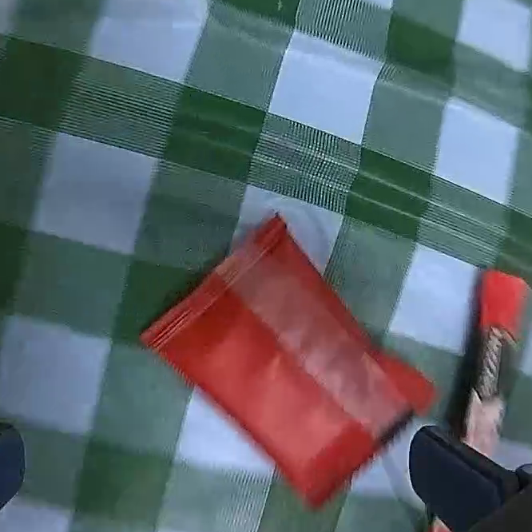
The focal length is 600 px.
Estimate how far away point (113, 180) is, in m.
0.18
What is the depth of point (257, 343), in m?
0.19
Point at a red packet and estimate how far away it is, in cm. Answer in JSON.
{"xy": [285, 373], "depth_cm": 18.8}
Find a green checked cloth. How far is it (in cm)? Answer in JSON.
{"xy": [109, 17], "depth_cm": 18.1}
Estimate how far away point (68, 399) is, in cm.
18.2
